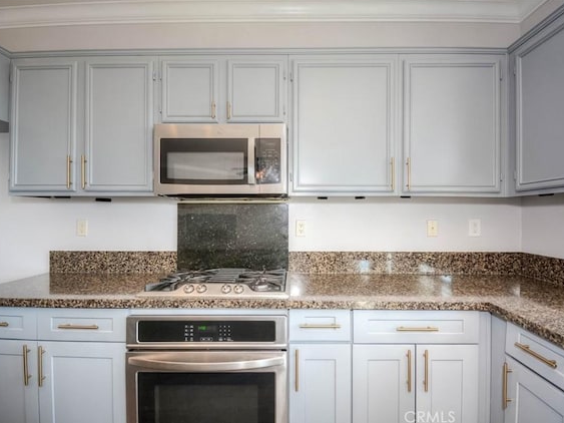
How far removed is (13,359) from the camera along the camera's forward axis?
1416 mm

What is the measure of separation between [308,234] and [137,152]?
43.9 inches

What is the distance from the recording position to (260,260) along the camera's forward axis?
1935 millimetres

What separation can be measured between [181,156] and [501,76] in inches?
70.8

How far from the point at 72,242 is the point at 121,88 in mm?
1065

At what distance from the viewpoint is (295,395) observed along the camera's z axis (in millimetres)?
1346

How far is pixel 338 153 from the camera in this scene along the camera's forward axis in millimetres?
1651

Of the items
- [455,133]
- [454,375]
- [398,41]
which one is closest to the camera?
[454,375]

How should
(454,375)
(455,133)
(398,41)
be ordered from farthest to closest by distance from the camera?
(398,41), (455,133), (454,375)

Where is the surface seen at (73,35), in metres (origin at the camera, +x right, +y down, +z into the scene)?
(-1.41, -1.19, 2.07)

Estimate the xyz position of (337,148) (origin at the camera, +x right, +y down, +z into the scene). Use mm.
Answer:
(306, -346, 1651)

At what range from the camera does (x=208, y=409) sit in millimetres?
1344

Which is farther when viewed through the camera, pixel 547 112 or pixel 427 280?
pixel 427 280

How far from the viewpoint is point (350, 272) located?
1.91 m

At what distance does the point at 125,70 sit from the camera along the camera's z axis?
1.71 m

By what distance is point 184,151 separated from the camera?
162 centimetres

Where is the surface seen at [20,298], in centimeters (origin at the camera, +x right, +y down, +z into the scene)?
(-120, 40, 141)

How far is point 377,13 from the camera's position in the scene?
1927 millimetres

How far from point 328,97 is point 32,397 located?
206 cm

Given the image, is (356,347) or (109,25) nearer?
(356,347)

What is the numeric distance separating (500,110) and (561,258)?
0.88 metres

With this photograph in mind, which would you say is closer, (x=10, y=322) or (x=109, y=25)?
(x=10, y=322)

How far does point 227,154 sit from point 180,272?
816 millimetres
